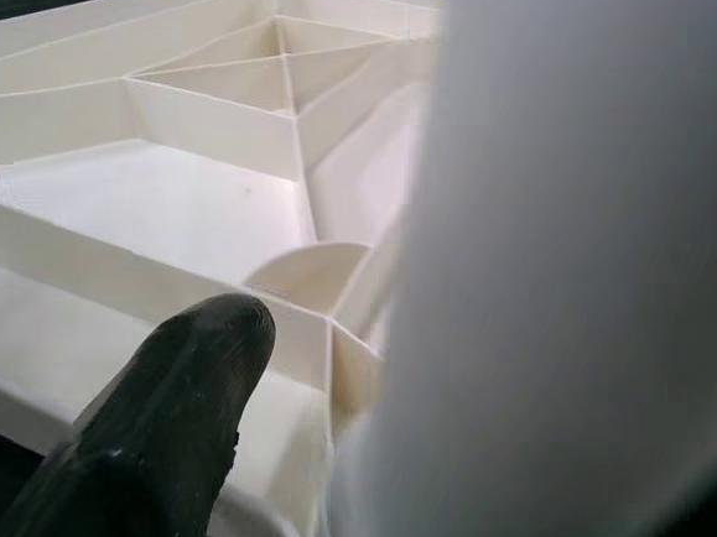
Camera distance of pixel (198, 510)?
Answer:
3.1 inches
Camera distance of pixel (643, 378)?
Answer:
3.4 inches
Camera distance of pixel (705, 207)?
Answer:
3.2 inches
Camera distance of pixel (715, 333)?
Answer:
3.1 inches
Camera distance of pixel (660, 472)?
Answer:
3.1 inches
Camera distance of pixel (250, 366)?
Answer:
3.3 inches
